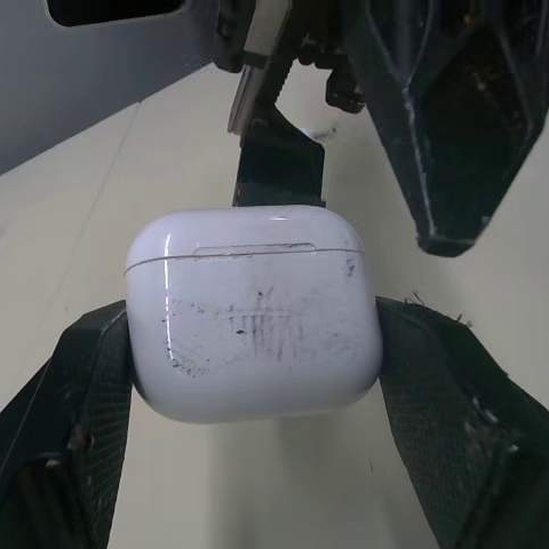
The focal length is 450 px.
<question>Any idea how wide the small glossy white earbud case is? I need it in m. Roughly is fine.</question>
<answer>0.05 m</answer>
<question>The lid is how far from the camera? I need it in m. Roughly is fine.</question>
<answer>0.09 m</answer>
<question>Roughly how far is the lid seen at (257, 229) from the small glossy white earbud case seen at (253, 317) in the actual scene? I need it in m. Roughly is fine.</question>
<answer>0.02 m</answer>
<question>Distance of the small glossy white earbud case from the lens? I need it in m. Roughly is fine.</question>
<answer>0.08 m</answer>
